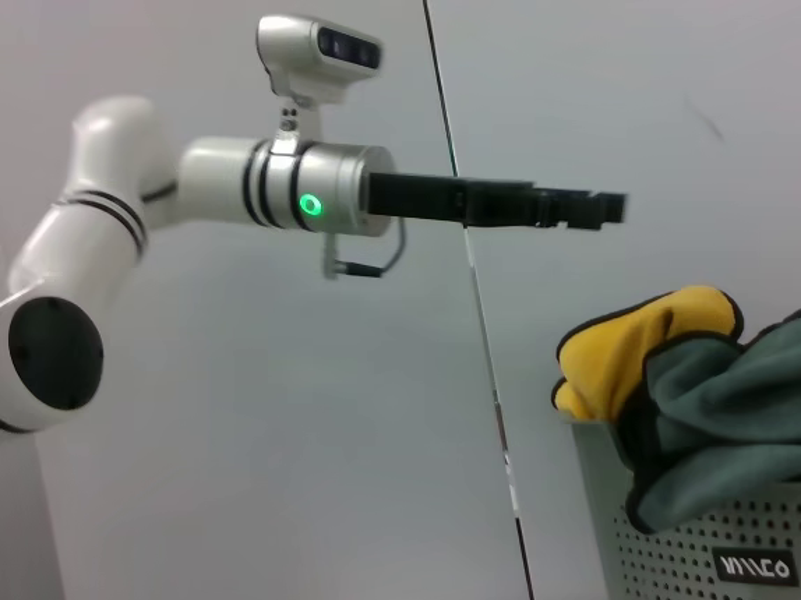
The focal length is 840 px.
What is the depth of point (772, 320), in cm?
76.0
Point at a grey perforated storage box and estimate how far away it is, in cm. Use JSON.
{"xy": [754, 588], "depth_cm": 49.8}
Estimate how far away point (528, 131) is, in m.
0.751
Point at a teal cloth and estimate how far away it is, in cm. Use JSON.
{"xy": [782, 405], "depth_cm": 45.5}
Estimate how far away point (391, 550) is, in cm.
76.5
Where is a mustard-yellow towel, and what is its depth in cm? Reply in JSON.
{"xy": [635, 356], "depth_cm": 56.4}
